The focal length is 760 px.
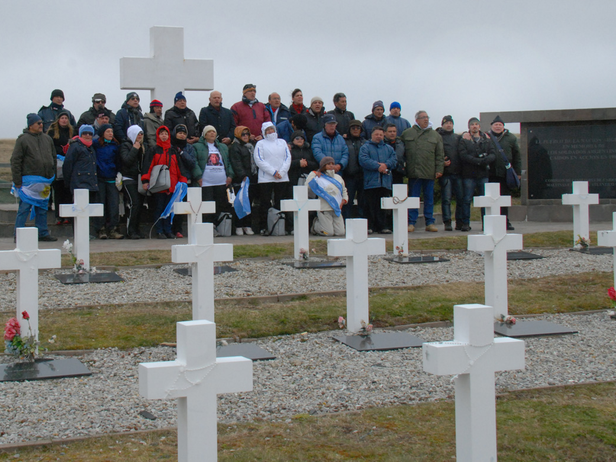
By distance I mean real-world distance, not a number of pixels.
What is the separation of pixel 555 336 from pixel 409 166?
6847 mm

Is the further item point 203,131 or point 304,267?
point 203,131

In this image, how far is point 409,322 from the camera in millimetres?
7495

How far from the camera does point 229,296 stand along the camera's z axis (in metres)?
8.52

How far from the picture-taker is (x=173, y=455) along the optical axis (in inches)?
158

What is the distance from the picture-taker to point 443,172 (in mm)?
13871

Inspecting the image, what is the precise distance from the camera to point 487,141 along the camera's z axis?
1379 cm

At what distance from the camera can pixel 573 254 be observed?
11755 millimetres

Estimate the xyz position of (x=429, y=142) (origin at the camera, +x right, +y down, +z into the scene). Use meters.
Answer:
(2.14, -1.55, 13.49)

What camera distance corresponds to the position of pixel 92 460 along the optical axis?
392 cm

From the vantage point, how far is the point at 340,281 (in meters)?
9.41

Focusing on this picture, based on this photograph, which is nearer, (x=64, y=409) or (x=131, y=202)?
(x=64, y=409)

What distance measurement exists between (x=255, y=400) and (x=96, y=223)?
8192 mm

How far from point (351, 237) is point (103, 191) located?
6.34 metres

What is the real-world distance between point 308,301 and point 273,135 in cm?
507

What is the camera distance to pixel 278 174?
12725 millimetres

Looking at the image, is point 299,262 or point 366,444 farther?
point 299,262

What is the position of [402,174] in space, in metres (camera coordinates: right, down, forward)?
(1.71, -1.02, 13.80)

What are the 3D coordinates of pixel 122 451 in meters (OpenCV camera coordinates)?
(-1.00, 1.19, 4.07)

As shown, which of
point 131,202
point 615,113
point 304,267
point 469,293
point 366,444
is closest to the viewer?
point 366,444

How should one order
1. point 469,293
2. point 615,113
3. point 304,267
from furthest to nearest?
point 615,113 → point 304,267 → point 469,293

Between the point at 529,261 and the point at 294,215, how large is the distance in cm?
360

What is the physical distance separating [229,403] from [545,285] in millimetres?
5434
